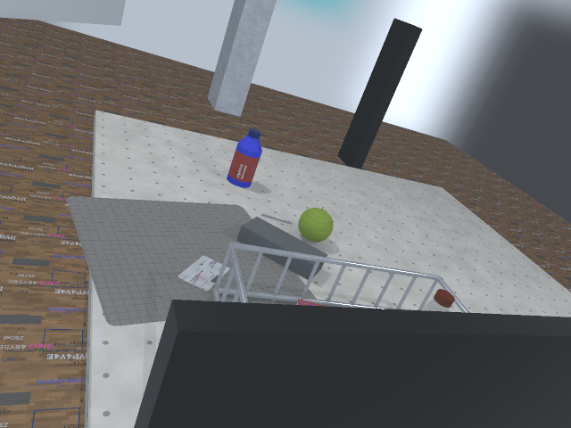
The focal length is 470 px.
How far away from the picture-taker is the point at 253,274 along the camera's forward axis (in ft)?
2.43

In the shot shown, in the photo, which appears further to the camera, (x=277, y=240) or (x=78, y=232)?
(x=277, y=240)

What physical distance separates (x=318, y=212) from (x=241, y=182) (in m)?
0.24

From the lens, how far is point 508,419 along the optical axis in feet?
1.13

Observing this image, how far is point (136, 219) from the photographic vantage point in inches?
33.82

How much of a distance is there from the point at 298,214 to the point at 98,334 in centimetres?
59.6

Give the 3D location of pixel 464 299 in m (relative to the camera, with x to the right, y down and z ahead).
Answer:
(0.398, 0.190, 1.014)

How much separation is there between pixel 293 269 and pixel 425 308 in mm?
258

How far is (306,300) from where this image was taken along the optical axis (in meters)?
0.79

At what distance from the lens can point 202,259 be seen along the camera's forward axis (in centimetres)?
81.6

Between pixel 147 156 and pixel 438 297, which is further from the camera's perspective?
pixel 147 156

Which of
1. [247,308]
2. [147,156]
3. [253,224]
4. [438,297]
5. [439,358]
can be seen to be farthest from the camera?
[147,156]

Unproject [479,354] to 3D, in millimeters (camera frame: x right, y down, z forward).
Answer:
(120, 87, 281)

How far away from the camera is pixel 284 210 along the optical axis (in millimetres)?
1104

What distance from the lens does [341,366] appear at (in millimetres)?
242

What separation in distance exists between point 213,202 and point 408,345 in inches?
31.68

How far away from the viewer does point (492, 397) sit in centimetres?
31.7
